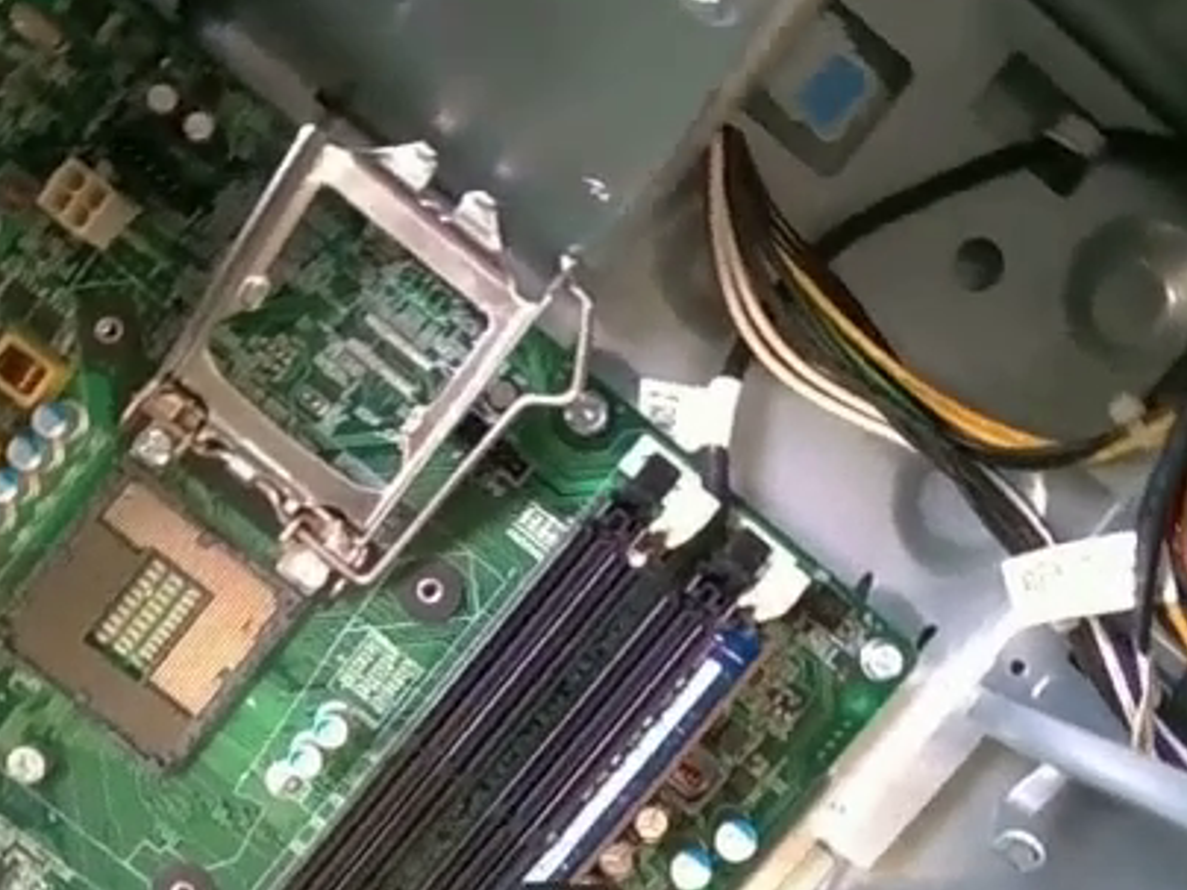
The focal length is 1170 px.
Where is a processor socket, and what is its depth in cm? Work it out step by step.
Pixel: (148, 603)
Edges: (60, 551), (233, 687)
Size in pixels = sqrt((233 - 60)**2 + (687 - 551)**2) = 220 px
Actual size ~ 4.0 cm
Distance = focal length * actual size / size in pixels = 1170 * 4.0 / 220 = 21.3 cm
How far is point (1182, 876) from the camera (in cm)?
23.8
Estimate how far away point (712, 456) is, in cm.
21.1
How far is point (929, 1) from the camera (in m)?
0.216
